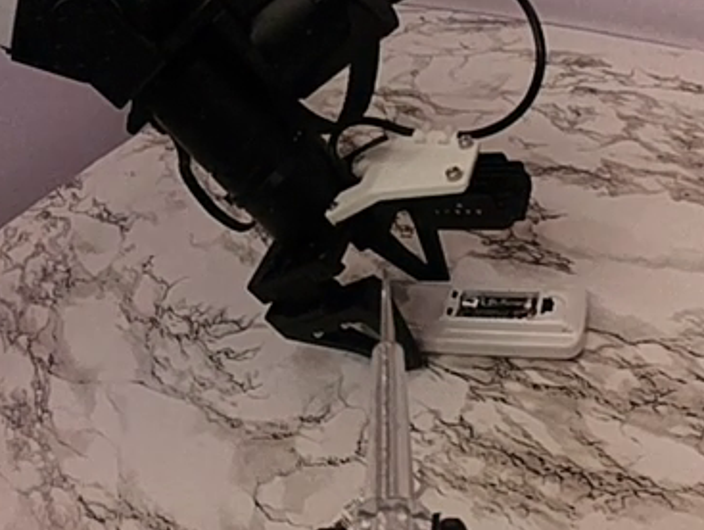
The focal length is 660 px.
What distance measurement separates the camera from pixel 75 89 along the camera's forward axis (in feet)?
2.465

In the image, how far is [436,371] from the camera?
37.4 centimetres

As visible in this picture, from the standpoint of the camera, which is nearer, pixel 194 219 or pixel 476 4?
pixel 194 219

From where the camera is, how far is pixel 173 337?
18.06 inches

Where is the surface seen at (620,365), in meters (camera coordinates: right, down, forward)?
(0.146, 0.056, 0.338)

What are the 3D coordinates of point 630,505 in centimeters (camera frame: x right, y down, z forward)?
(12.9, 11.4, 27.8)

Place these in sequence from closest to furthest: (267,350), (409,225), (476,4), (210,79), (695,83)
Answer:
(210,79), (267,350), (409,225), (695,83), (476,4)

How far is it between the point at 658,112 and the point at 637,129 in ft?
0.105

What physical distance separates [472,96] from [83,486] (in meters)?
0.462

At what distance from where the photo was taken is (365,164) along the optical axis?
336 mm

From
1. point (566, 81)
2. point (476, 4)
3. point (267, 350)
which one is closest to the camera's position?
point (267, 350)

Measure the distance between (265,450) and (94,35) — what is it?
0.775 ft

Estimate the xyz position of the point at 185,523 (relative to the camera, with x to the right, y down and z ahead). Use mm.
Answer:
(-92, 143, 339)

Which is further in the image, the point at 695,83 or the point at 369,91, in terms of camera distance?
the point at 695,83

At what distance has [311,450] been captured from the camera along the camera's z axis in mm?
357

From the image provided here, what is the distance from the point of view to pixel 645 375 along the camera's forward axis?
32.8 cm

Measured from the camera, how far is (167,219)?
0.581 metres

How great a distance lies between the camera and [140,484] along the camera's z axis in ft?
1.201

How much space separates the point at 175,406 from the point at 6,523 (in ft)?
0.457

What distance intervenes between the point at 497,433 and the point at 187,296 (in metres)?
0.262

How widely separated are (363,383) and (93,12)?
24.7cm

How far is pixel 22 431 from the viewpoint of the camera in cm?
42.5

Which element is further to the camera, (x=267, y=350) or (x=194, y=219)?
(x=194, y=219)
